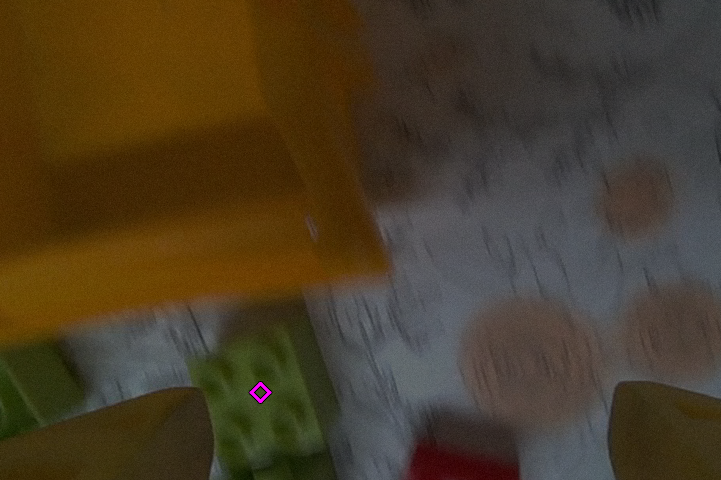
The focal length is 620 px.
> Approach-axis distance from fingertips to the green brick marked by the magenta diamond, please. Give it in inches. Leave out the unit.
2.2
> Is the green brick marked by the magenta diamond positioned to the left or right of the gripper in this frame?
left
